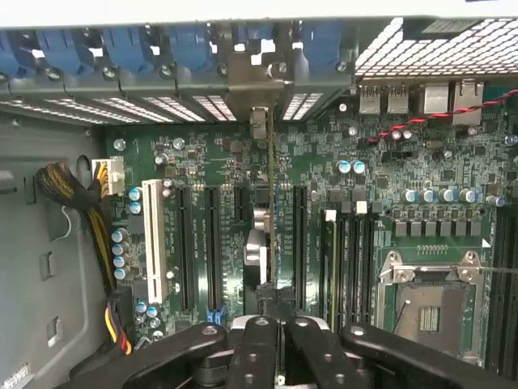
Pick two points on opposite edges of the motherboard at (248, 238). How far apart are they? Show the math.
True span ~ 26.7 cm
Edge pixels: (114, 241), (494, 235)
Apparent span = sqrt((494 - 114)**2 + (241 - 235)**2) = 380 px
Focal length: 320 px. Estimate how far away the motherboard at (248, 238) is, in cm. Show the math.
Depth = focal length * true span / apparent span = 320 * 26.7 / 380 = 22.5 cm
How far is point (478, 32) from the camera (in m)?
0.12
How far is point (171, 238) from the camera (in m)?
0.23
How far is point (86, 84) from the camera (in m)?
0.11
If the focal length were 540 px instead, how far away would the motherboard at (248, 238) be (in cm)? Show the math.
Depth = focal length * true span / apparent span = 540 * 26.7 / 380 = 37.9 cm
